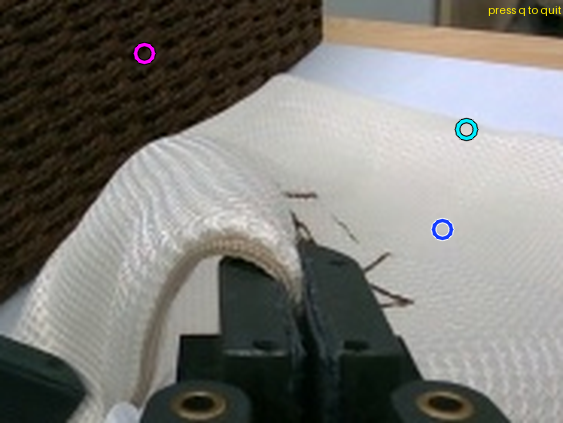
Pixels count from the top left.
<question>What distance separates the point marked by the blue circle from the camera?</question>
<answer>about 30.1cm</answer>
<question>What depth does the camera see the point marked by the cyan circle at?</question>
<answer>about 35.5cm</answer>
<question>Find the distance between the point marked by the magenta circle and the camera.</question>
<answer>about 33.2cm</answer>
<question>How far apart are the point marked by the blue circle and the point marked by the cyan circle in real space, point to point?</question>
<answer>about 7.8cm</answer>
